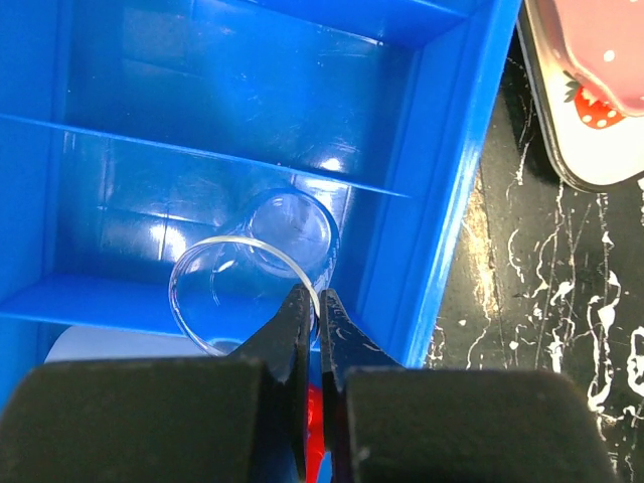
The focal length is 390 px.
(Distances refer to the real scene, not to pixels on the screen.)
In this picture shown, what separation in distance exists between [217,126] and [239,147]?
0.016 meters

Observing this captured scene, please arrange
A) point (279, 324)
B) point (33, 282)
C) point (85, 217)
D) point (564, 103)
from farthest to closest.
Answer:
point (564, 103), point (85, 217), point (33, 282), point (279, 324)

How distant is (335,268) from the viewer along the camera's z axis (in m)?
0.245

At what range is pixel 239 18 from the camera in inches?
8.13

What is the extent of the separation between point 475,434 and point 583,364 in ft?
1.134

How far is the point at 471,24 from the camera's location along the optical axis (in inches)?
6.50

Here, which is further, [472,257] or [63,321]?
[472,257]

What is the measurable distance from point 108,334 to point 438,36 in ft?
0.728

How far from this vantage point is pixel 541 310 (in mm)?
289

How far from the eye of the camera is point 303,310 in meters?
0.117

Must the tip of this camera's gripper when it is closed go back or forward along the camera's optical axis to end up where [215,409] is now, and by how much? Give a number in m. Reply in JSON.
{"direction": "back", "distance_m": 0.109}

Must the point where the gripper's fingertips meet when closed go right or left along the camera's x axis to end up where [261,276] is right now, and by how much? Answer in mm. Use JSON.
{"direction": "left", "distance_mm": 35}

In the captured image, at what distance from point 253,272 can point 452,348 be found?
155 millimetres

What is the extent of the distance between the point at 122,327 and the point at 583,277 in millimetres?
306

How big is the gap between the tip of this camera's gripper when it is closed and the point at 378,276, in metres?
0.080

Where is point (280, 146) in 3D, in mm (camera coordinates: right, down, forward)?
(-25, -57, 225)

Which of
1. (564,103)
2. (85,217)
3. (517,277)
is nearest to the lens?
(85,217)

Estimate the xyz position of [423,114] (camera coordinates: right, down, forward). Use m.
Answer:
(0.051, -0.067, 0.201)

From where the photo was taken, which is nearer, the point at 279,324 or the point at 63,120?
the point at 279,324

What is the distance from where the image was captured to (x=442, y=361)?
0.932 ft

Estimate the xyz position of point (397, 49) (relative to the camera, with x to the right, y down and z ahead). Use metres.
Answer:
(0.042, -0.111, 0.222)

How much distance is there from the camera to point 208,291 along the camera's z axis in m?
0.226

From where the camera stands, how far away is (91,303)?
189 millimetres

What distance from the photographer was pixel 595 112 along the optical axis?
0.256 metres

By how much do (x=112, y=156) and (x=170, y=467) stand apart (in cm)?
21.4

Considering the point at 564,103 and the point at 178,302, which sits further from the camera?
the point at 564,103

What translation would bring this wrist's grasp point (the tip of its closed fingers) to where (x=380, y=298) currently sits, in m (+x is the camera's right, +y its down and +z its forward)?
(0.033, 0.010, 0.065)
